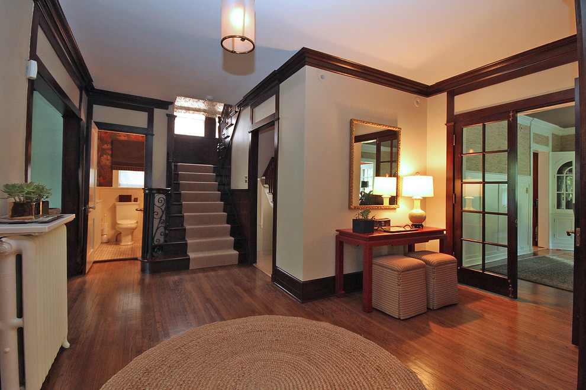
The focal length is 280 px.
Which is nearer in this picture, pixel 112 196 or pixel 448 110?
pixel 448 110

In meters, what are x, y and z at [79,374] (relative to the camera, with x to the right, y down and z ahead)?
(-1.33, 1.13, 1.74)

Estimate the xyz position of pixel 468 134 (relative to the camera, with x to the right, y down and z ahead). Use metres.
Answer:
(2.29, -0.79, 3.63)

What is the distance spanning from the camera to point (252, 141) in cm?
446

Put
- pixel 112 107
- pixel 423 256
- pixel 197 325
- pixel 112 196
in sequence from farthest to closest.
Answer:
1. pixel 112 196
2. pixel 112 107
3. pixel 423 256
4. pixel 197 325

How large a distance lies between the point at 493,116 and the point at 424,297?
7.69ft

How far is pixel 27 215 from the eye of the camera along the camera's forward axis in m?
1.58

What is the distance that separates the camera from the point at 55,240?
5.92 feet

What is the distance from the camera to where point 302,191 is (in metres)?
3.07

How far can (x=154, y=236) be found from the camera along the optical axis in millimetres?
4117

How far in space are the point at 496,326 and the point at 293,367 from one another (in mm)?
1945

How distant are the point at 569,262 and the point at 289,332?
5451 mm

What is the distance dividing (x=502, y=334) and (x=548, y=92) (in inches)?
98.9

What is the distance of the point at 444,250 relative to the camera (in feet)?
11.3

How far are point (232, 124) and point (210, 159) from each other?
120cm

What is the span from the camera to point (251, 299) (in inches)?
119

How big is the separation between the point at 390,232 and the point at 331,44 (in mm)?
2089

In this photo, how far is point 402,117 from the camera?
3787 millimetres

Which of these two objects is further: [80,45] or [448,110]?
[448,110]

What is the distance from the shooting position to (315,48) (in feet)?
9.85

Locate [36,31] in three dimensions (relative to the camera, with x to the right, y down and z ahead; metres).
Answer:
(-1.96, -1.26, 2.13)

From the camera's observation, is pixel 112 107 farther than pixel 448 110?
Yes

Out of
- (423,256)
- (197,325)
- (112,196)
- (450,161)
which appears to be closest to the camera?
(197,325)
